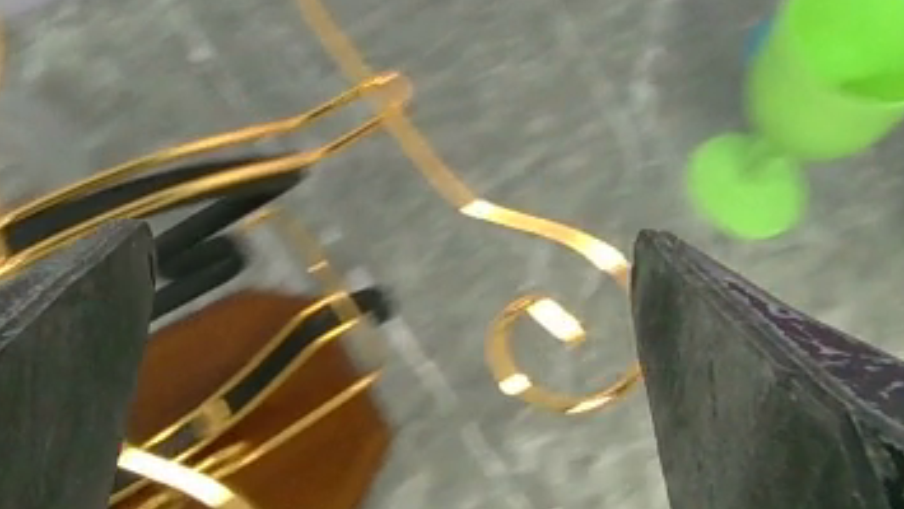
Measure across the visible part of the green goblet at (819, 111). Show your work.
Actual span ≈ 7.3 cm
Edges: (759, 51), (860, 152)
Span in pixels = √((860 - 759)² + (152 - 51)²) = 143 px
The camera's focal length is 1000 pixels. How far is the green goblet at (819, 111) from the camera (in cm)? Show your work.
Distance = focal length · actual span / span in pixels = 1000 · 7.3 / 143 = 51.0 cm
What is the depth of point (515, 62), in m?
0.671
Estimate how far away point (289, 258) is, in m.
0.591
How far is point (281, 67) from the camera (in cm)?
65.8
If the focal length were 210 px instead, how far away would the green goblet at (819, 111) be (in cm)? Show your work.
Distance = focal length · actual span / span in pixels = 210 · 7.3 / 143 = 10.7 cm
